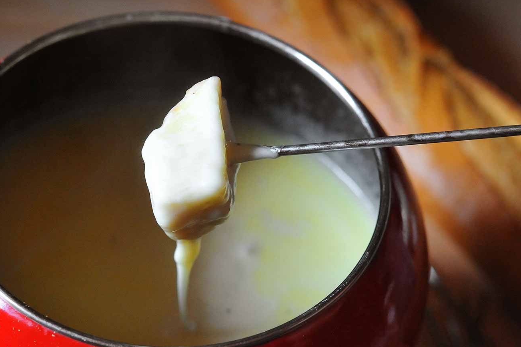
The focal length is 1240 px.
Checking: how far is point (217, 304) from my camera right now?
Approximately 18.5 inches
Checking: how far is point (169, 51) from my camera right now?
Approximately 19.0 inches
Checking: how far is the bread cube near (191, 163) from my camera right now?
Approximately 15.8 inches
